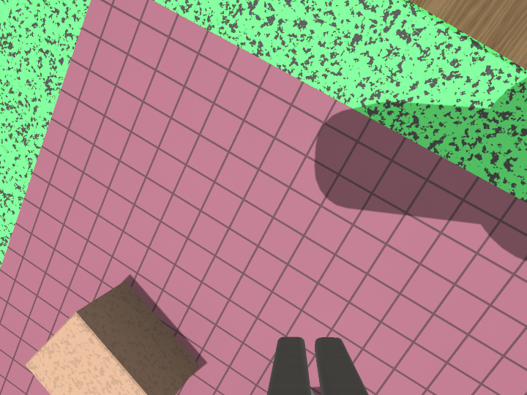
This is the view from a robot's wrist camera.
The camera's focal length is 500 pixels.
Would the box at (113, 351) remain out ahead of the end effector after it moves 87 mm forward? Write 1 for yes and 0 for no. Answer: 1
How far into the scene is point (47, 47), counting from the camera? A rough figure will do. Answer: 272 mm
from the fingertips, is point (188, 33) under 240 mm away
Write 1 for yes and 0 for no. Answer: 1
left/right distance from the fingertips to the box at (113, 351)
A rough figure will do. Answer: 86 mm to the left
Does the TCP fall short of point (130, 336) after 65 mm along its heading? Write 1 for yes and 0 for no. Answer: 1
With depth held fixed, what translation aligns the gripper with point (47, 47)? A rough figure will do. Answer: 130 mm to the left, 72 mm up
